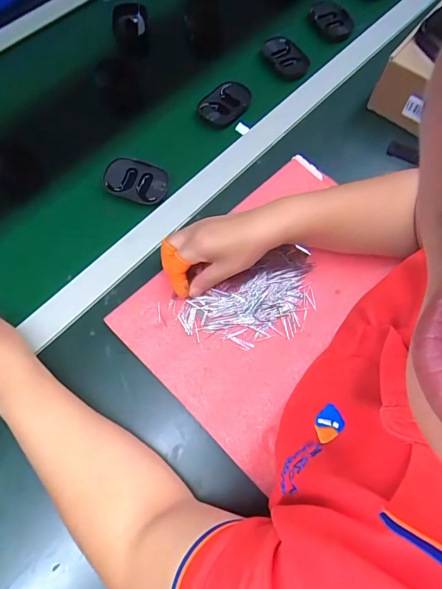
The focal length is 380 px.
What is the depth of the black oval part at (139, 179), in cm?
51.7
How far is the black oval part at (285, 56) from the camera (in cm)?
63.2
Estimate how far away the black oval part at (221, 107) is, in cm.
58.6
